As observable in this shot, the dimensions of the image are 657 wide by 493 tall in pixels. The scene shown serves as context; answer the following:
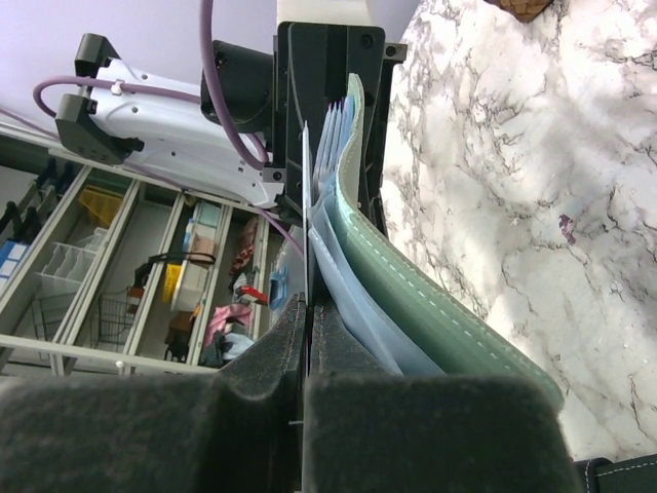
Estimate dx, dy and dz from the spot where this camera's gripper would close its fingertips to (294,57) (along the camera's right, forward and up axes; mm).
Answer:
(-15, 67, 123)

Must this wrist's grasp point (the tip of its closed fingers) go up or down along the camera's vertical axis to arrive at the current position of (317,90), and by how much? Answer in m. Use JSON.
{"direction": "up", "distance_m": 0.105}

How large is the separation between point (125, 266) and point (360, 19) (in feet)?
8.541

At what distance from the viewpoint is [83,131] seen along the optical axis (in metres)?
0.379

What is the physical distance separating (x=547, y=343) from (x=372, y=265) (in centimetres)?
20.9

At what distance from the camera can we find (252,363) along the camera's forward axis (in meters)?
0.084

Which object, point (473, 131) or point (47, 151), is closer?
point (473, 131)

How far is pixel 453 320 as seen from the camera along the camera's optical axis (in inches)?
3.70

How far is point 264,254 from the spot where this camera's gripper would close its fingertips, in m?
2.711

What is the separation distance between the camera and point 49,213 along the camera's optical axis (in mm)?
2478

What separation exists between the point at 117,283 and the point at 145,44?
2003 millimetres

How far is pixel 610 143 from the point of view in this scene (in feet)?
0.835

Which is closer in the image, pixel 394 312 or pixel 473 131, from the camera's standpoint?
pixel 394 312

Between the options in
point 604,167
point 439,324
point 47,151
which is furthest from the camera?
point 47,151

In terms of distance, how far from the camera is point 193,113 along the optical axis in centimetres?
37.8

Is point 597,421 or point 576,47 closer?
point 597,421

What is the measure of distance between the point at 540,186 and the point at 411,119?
289mm

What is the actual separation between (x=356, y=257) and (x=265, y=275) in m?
2.617

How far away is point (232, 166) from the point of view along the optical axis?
0.508 m

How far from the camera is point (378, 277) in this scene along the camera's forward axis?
0.359 feet

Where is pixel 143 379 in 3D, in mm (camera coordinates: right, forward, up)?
(-16, 34, -11)

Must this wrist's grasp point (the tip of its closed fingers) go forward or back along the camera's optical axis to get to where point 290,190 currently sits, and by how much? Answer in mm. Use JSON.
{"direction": "forward", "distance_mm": 101}

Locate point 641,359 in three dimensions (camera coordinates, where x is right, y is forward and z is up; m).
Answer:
(0.161, 0.207, -0.058)

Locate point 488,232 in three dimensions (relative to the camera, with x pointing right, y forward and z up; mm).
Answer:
(135, 347, 15)

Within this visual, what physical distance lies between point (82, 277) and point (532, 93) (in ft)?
8.158

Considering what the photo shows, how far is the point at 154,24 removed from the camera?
678 mm

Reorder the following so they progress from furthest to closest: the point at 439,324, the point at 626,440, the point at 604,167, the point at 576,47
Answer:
the point at 576,47
the point at 604,167
the point at 626,440
the point at 439,324
